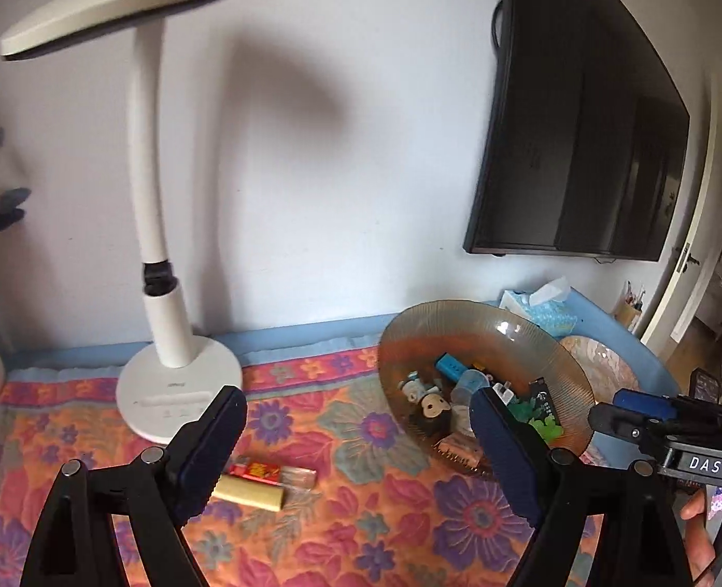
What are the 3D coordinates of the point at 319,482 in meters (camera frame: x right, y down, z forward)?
(-0.038, 0.175, 0.257)

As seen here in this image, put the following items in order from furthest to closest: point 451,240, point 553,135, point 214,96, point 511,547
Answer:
1. point 451,240
2. point 553,135
3. point 214,96
4. point 511,547

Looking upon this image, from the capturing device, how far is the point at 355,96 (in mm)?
330

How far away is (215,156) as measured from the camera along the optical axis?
0.310 metres

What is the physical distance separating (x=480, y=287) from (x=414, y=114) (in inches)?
13.57

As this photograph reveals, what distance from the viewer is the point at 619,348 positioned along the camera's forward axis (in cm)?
44.2

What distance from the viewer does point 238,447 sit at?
271 mm

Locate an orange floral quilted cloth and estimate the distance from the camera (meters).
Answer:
(359, 554), 0.199 meters

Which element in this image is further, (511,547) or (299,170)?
(299,170)

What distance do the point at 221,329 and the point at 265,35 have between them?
15.39 inches

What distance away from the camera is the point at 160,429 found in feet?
0.830

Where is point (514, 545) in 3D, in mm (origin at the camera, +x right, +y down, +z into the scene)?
(146, 233, 201)

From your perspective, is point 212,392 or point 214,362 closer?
point 212,392

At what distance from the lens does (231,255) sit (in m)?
0.379

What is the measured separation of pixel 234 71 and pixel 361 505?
1.497ft

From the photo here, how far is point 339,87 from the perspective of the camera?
12.48 inches

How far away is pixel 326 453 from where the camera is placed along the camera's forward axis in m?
0.285

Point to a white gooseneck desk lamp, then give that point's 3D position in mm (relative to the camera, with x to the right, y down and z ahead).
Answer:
[152, 268], at (-208, -26, 268)

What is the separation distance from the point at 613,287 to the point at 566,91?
2.851 ft
